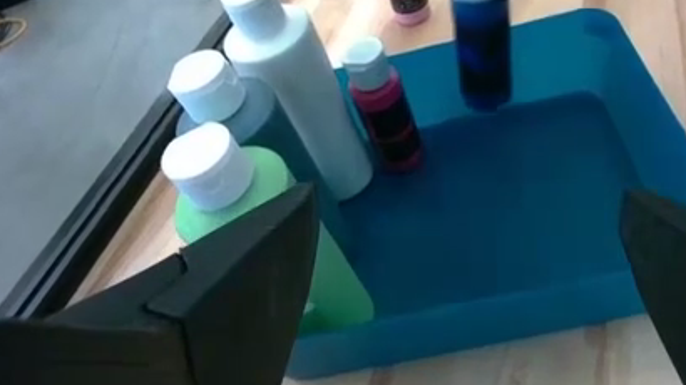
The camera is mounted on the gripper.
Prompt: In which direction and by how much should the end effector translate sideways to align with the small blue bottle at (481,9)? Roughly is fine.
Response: right 2 cm

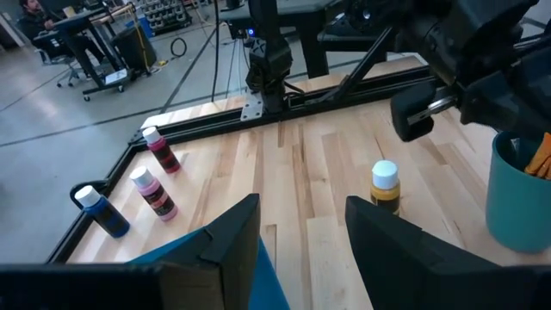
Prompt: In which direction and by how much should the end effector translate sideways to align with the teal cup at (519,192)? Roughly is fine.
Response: right 21 cm

